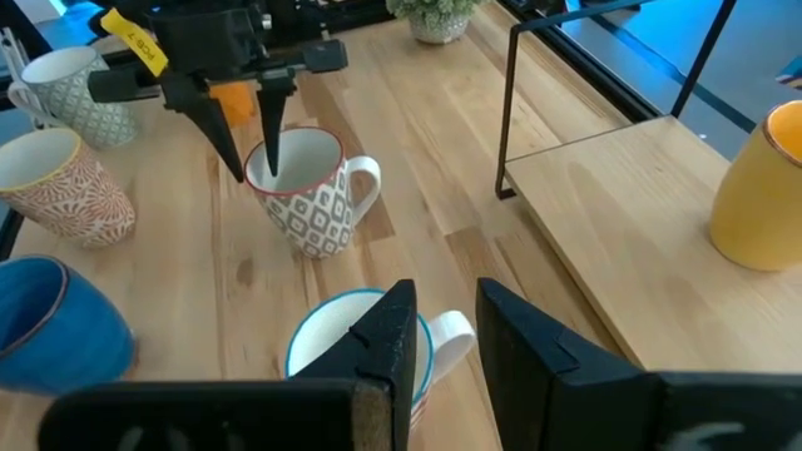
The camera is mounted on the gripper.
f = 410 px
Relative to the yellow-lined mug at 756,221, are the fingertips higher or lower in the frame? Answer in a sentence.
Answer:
The fingertips are lower in the frame.
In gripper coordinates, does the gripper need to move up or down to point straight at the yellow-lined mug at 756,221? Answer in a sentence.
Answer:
For pointing at the yellow-lined mug at 756,221, the required vertical shift in the gripper's own frame is down.
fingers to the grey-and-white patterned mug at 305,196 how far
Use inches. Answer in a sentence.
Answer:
The straight-line distance between the gripper tips and the grey-and-white patterned mug at 305,196 is 9.2 inches.
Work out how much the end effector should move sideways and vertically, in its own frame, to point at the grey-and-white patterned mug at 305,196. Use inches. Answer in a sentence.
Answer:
In the tool frame, pointing the fingers straight at the grey-and-white patterned mug at 305,196 calls for a shift of 3.6 inches to the left and 1.4 inches down.
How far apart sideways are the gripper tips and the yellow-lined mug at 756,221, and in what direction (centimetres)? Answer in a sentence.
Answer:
Measured left/right from the fingertips, the yellow-lined mug at 756,221 sits 22.7 centimetres to the right.
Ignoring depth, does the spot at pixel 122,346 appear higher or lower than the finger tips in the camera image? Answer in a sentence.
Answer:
The spot at pixel 122,346 is lower in the camera image.
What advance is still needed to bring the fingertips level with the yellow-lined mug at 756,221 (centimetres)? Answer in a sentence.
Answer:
The gripper's remaining advance to be level with the yellow-lined mug at 756,221 is 16.4 centimetres.
